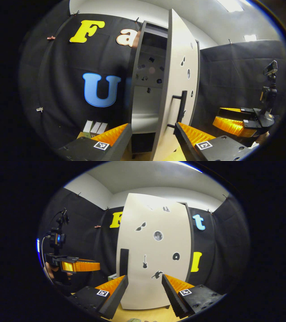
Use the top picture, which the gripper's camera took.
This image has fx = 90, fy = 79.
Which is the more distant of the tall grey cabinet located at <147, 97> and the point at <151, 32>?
tall grey cabinet located at <147, 97>
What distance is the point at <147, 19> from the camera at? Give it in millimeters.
1009
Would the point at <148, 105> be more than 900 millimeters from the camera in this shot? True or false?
False
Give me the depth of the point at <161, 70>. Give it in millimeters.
740
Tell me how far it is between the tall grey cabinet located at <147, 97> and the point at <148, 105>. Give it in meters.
0.075
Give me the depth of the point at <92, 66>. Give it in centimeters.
68.9
